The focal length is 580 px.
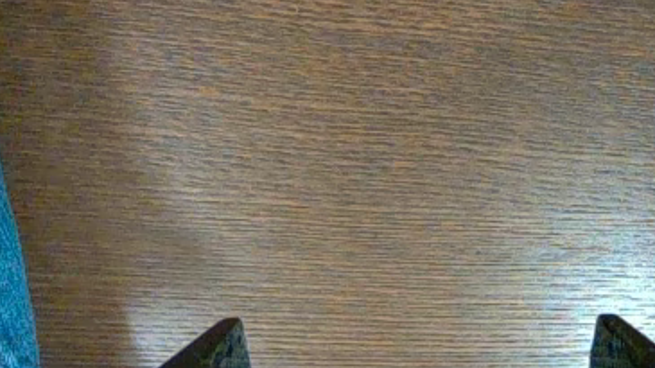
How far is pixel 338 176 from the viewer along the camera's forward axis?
165 mm

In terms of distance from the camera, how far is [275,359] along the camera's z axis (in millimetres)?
196

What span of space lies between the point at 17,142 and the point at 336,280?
0.310 ft

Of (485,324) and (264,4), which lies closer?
(264,4)

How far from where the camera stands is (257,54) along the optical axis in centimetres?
15.2

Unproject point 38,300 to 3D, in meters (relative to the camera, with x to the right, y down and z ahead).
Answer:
(-0.085, 0.034, 0.193)

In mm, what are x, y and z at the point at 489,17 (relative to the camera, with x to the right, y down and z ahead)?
(41, -42, 140)

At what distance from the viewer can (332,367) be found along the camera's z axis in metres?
0.195

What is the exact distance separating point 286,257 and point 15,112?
0.081 meters

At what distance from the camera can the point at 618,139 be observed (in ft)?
0.494

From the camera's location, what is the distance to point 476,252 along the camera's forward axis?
0.171m

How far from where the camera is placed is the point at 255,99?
157mm

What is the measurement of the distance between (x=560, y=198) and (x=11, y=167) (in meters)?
0.152

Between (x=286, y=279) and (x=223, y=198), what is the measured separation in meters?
0.031

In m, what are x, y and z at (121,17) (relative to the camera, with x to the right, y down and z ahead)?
(-0.050, -0.041, 0.151)

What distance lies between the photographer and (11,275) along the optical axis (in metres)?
0.170

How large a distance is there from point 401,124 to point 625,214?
7.2cm

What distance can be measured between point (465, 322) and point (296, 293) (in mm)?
53

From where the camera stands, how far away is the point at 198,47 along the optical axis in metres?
0.152

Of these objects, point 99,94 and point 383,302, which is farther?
point 383,302

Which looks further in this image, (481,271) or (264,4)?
(481,271)
